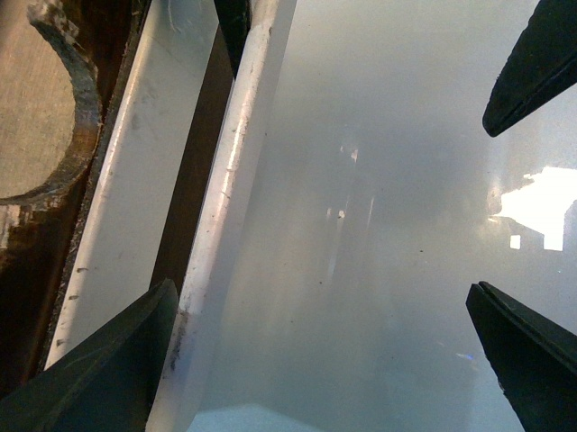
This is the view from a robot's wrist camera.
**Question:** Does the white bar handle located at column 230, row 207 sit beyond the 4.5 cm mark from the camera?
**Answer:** Yes

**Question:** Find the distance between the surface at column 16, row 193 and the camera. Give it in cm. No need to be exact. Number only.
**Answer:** 16

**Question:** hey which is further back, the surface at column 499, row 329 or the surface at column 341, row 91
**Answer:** surface at column 341, row 91

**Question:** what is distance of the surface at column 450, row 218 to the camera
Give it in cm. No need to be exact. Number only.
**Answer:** 23

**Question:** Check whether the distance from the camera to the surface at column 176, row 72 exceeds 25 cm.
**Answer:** No

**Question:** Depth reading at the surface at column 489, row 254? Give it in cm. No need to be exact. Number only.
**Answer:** 22

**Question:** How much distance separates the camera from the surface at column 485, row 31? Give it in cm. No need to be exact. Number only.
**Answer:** 25

